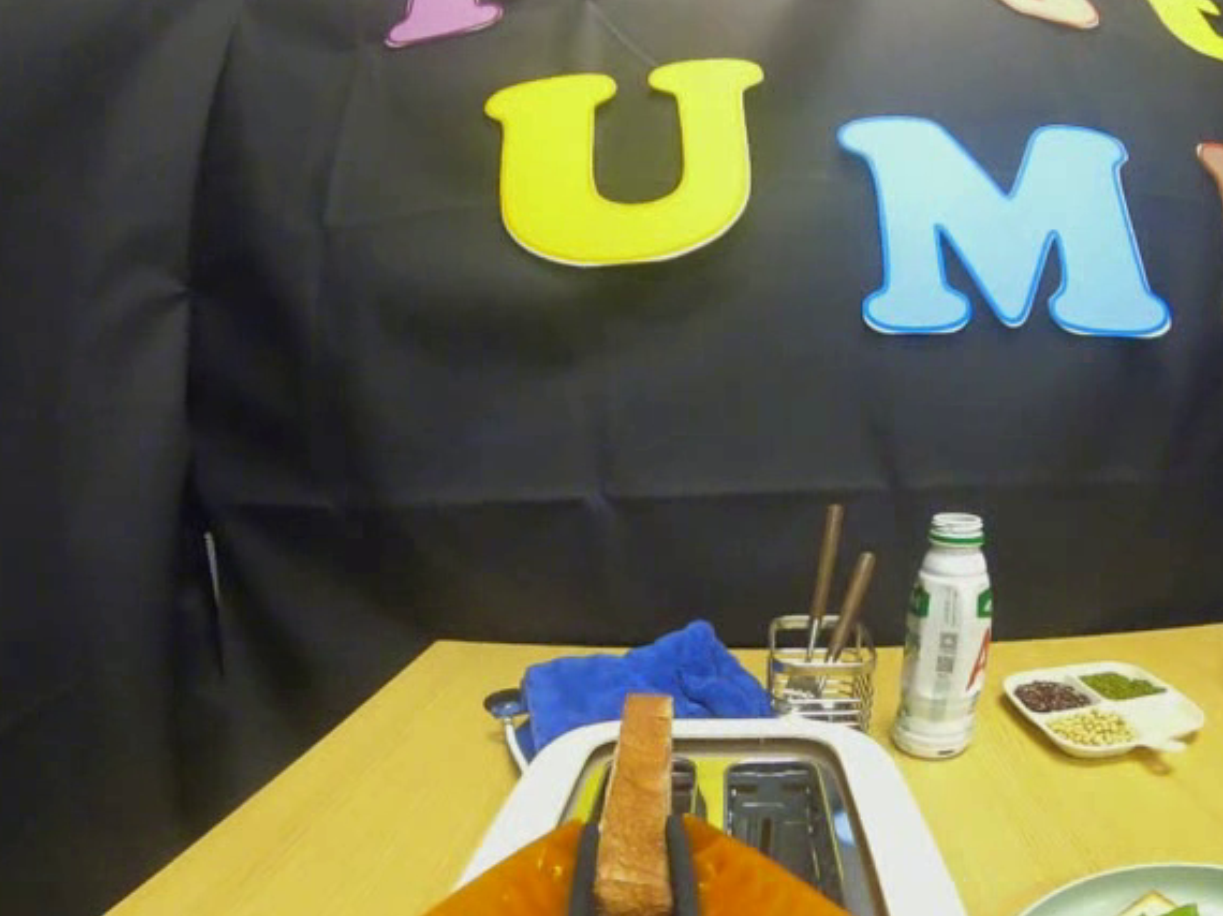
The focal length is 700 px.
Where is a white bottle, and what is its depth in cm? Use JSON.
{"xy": [949, 610], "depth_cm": 45.7}
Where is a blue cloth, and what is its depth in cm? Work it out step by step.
Position in the image: (578, 685)
Opposite edges: (526, 704), (742, 666)
Apparent span = √((742 - 526)² + (704 - 666)²) = 219 px
Real span ≈ 16.6 cm
Distance from the camera = focal length × real span / apparent span = 700 × 16.6 / 219 = 53.1 cm
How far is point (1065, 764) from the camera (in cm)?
44.2
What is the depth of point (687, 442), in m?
0.714
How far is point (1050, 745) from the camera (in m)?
0.474
